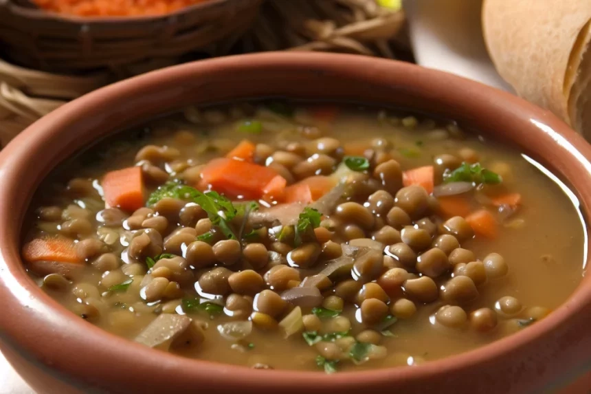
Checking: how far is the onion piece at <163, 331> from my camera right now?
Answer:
0.239 meters
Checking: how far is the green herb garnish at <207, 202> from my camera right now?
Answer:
0.274 meters
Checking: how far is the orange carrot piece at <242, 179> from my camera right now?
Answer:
0.292 meters
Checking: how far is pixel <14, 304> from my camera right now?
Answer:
0.229 meters
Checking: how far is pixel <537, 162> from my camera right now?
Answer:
0.297 meters
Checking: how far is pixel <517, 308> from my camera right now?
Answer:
0.251 meters
